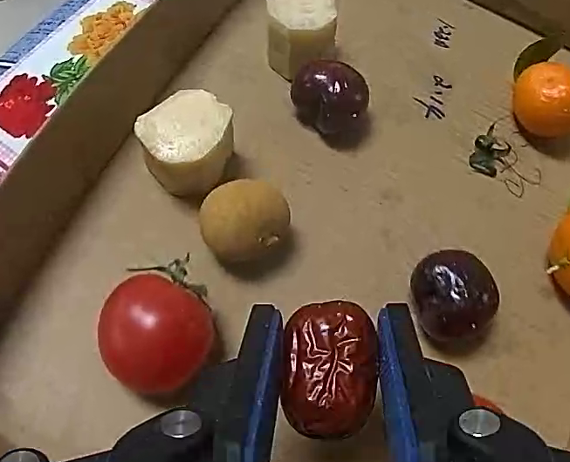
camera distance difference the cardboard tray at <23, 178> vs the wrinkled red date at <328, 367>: 1.5 inches
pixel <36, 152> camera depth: 6.0 inches
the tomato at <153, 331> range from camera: 5.4 inches
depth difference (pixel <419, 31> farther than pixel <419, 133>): 1.3 inches
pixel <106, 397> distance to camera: 6.0 inches
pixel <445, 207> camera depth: 7.8 inches
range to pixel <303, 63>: 8.2 inches
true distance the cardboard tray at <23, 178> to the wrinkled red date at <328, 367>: 4.2 inches
